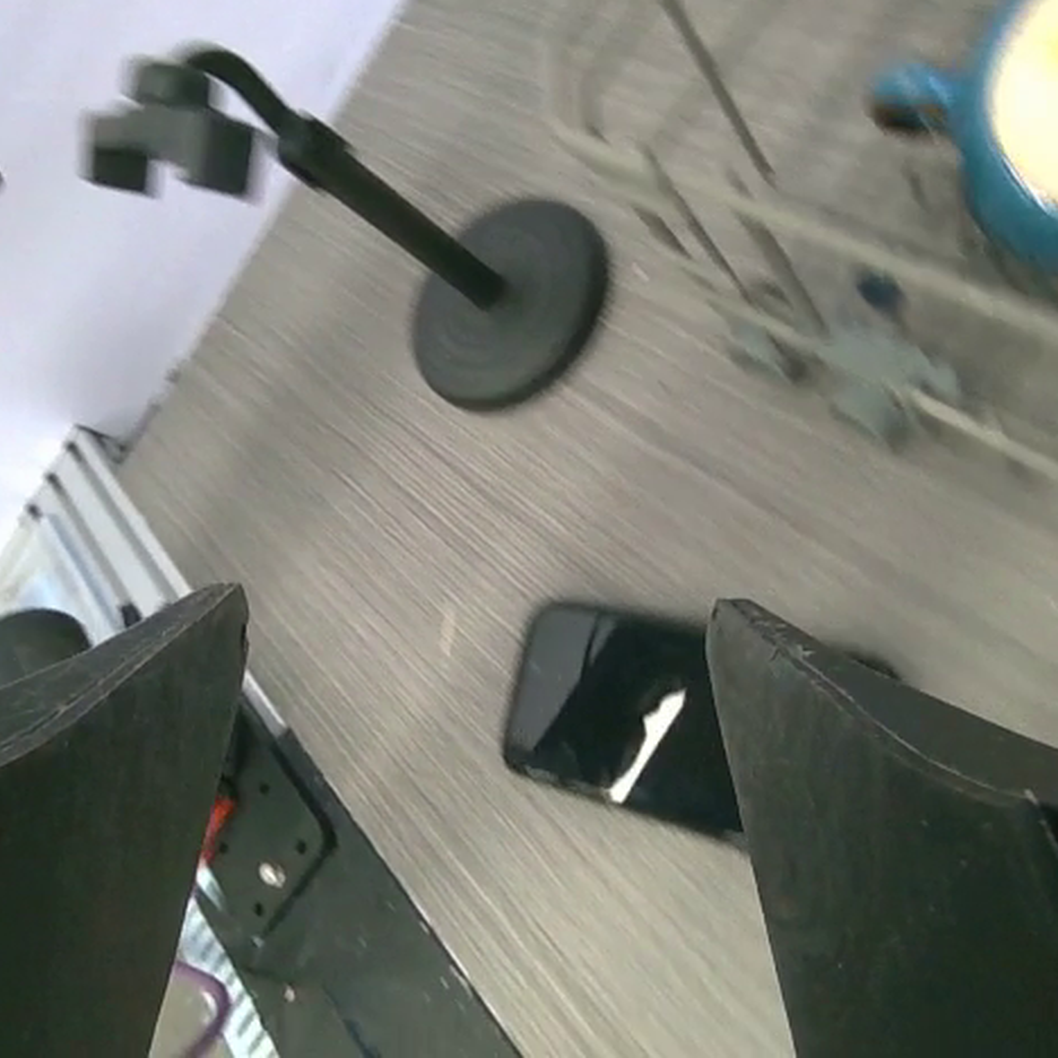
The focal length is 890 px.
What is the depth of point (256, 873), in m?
0.437
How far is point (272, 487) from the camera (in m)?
0.519
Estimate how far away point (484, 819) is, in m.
0.378
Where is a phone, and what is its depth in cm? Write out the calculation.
Pixel: (613, 713)
Edges: (618, 806), (658, 618)
Span in the image = sqrt((658 - 618)^2 + (806 - 618)^2) = 192 px
True span ≈ 7.3 cm
Depth = focal length * true span / span in the image = 890 * 7.3 / 192 = 33.8 cm
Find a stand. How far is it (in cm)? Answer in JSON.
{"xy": [514, 295], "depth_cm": 42.4}
